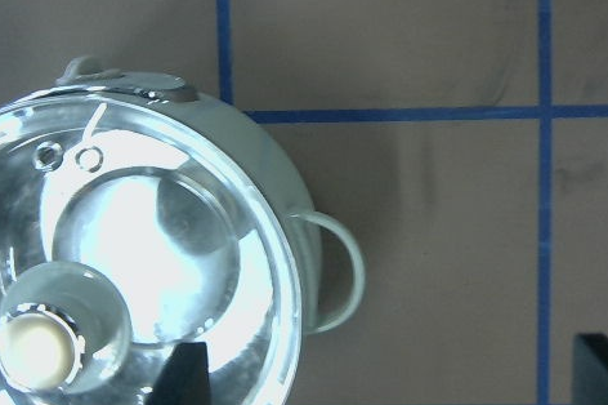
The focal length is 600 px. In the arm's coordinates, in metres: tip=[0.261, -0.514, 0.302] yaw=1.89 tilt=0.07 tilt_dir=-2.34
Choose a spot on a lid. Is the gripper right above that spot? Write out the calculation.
Lid: pixel (85, 187)
Where the gripper would land: (371, 191)
Gap right in the picture ≈ -0.191 m
Gap up in the picture ≈ 0.014 m
Picture right, in the arm's axes = (cos(yaw), sin(yaw)) = (cos(1.89), sin(1.89)) = (-0.314, 0.949)
Picture up, in the arm's axes = (-sin(yaw), cos(yaw)) = (-0.949, -0.314)
Move = gap right × picture right + gap up × picture up = -0.191 × (-0.314, 0.949) + 0.014 × (-0.949, -0.314) = (0.047, -0.186) m
Goal = tip + move = (0.261, -0.514) + (0.047, -0.186) = (0.308, -0.700) m
Length of the move = √(0.047² + (-0.186)²) = 0.192 m
Lined up (within 0.02 m)? 0.192 ≥ 0.02, so no
